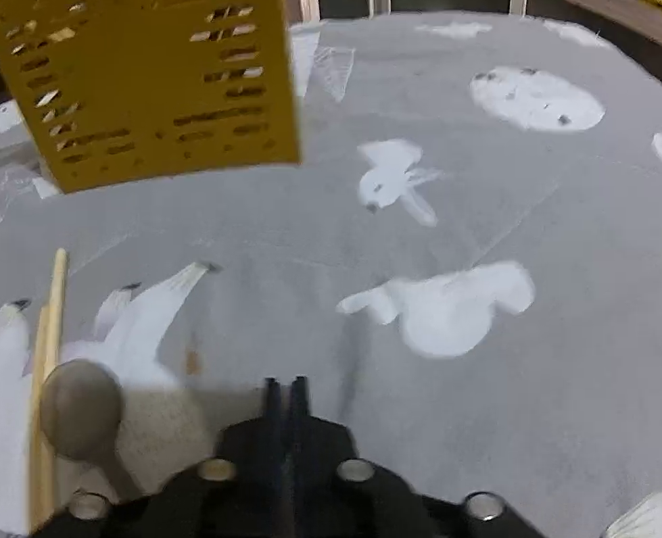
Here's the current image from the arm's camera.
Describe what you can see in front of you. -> Your dark gripper points out over a grey cloth printed with white shapes. A mustard-yellow holder with slots and holes in it is at the upper left, and a pair of chopsticks and a grey spoon are at the lower left.
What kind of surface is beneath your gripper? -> It is a table covered with a grey cloth that has white printed shapes on it.
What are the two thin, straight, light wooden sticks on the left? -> A pair of chopsticks.
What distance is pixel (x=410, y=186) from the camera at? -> 19.5 centimetres
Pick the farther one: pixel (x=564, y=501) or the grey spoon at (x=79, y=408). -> the grey spoon at (x=79, y=408)
